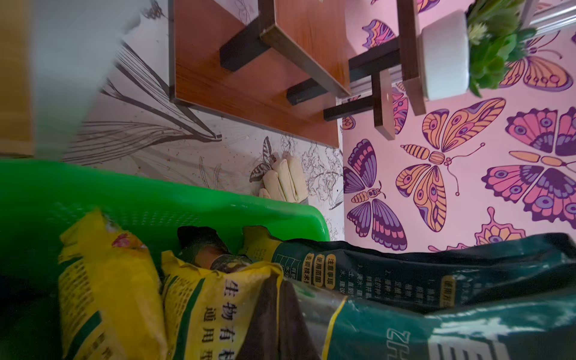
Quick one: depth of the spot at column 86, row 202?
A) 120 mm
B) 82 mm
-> A
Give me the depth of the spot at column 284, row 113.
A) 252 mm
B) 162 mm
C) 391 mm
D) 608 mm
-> C
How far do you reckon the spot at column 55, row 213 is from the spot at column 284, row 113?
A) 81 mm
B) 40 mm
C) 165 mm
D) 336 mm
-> D
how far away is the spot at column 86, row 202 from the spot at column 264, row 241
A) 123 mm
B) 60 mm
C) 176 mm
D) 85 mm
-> C
